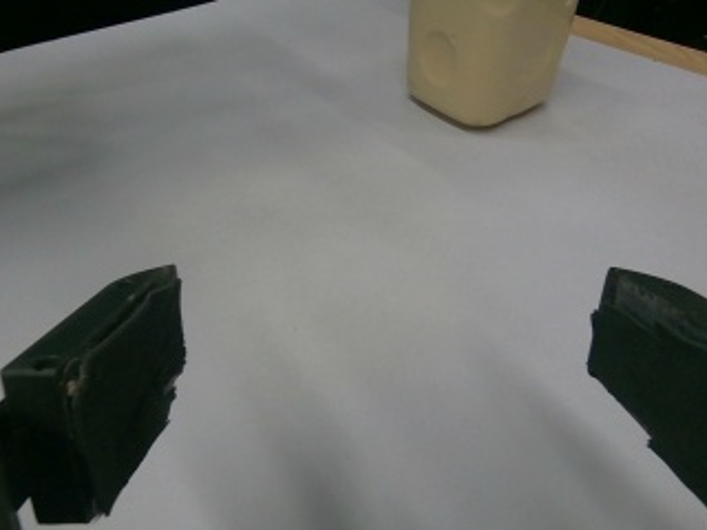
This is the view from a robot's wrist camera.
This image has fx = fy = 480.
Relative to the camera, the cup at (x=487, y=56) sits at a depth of 27.8cm.
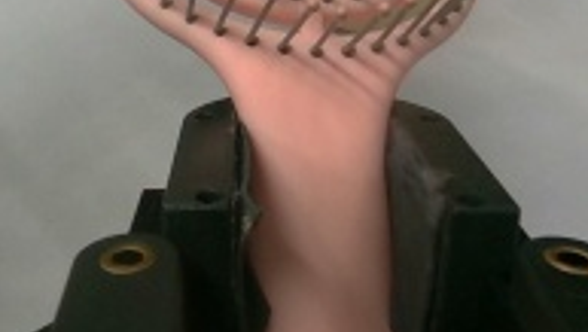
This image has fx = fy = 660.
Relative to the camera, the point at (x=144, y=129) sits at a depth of 28.7cm.
